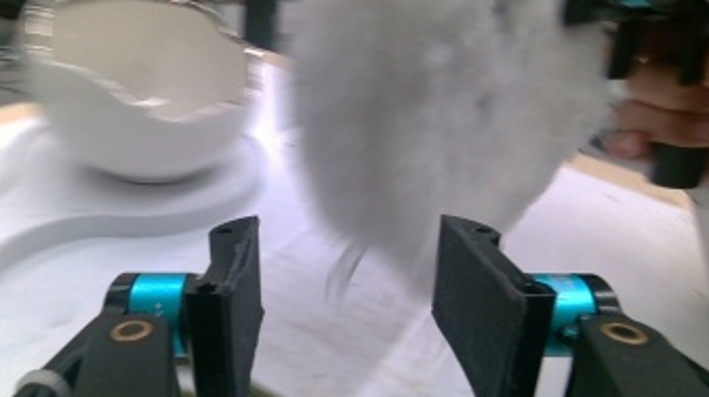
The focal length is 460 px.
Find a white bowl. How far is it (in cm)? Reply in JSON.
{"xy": [144, 70], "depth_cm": 31.6}
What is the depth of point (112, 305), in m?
0.08
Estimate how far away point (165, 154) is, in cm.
25.8
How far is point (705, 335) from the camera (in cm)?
27.6
